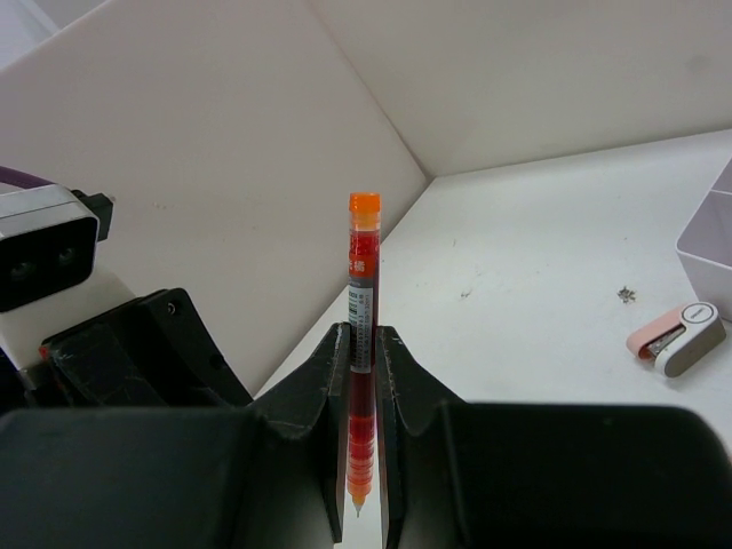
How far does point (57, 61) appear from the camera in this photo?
58.3 cm

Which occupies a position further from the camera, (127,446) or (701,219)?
(701,219)

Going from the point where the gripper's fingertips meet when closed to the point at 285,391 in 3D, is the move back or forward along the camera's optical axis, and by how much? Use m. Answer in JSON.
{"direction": "back", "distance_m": 0.060}

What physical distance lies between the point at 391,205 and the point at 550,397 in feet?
1.916

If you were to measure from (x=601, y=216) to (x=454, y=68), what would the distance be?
0.327 m

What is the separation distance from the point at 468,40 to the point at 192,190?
46.7 centimetres

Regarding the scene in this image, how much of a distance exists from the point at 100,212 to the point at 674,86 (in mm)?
611

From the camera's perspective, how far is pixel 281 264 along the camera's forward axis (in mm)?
793

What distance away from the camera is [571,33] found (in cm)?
54.7

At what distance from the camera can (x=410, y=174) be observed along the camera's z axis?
94.1cm

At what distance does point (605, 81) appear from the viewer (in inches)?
22.29

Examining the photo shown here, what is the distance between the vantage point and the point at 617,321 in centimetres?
41.9

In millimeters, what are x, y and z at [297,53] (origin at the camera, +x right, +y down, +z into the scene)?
(-110, -380, 776)

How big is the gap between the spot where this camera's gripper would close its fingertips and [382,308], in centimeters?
55.3

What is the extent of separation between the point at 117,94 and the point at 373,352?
2.134 feet

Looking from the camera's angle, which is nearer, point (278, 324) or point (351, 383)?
point (351, 383)

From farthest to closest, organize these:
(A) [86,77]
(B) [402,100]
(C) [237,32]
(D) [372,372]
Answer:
(B) [402,100], (C) [237,32], (A) [86,77], (D) [372,372]

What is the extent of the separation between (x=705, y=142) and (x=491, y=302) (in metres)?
0.312

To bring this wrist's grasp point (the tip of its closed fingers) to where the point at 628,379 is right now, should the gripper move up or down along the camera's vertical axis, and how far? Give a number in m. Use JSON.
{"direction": "down", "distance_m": 0.068}

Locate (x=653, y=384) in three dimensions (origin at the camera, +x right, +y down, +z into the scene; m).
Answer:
(0.232, 0.089, 0.354)

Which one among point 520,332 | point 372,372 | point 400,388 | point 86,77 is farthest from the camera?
point 86,77

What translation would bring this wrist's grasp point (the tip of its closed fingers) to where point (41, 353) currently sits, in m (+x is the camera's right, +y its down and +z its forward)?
(-0.131, 0.012, 0.033)

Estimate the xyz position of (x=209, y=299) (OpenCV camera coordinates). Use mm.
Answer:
(-245, 43, 726)

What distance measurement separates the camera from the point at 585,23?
52.7 cm

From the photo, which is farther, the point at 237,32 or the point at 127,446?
the point at 237,32

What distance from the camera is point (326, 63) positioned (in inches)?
31.80

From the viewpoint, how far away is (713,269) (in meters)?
0.324
